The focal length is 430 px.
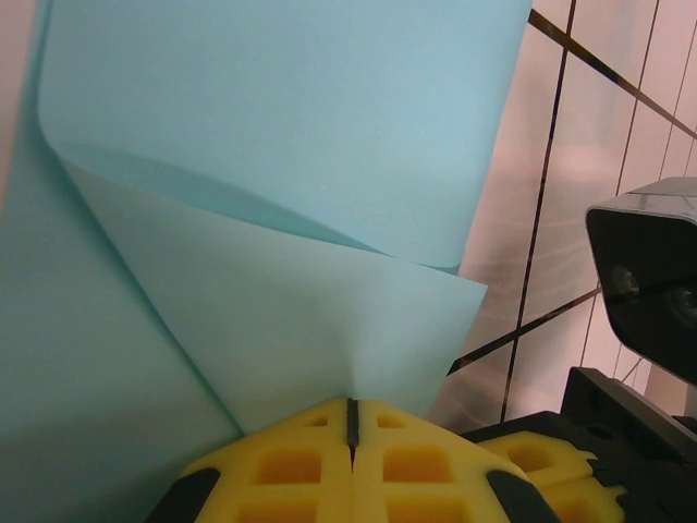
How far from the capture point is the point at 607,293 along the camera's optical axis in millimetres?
119

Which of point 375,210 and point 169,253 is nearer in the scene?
point 169,253

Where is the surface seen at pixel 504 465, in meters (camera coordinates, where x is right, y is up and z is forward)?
(0.024, -0.031, 0.065)

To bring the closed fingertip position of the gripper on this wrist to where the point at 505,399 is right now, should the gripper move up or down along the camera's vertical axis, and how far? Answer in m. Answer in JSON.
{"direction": "down", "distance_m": 0.018}

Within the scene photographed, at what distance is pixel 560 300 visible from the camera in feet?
0.621

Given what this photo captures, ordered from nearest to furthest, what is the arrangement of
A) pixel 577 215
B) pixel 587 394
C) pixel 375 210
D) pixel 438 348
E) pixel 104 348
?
pixel 104 348, pixel 375 210, pixel 438 348, pixel 587 394, pixel 577 215

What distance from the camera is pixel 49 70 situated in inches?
1.83

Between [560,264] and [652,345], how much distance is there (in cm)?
7.6

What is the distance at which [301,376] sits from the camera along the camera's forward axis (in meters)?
0.083

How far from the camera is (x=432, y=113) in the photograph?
96mm

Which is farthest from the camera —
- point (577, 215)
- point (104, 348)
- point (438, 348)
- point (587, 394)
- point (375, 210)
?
point (577, 215)

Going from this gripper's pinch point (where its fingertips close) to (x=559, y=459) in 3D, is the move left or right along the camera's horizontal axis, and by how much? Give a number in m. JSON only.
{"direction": "right", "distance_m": 0.051}

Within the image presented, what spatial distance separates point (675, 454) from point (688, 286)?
45 millimetres

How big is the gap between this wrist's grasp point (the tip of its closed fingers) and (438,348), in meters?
0.035

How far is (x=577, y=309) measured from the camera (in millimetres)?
213

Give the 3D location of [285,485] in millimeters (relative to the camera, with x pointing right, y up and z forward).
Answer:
(-9, -31, 61)

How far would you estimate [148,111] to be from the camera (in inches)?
2.14

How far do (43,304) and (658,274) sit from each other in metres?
0.114

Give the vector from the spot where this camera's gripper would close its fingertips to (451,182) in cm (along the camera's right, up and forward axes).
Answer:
(2.5, 5.4, 1.4)

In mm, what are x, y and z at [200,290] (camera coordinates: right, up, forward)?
(-22, -4, 64)

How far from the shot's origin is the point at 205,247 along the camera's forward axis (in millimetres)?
64

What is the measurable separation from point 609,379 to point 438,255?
0.261 feet

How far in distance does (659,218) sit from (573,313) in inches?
5.19

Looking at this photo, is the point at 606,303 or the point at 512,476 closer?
the point at 512,476

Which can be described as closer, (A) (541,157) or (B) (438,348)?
(B) (438,348)

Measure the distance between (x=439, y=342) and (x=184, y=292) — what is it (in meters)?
0.075

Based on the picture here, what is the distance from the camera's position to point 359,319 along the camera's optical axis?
0.091m
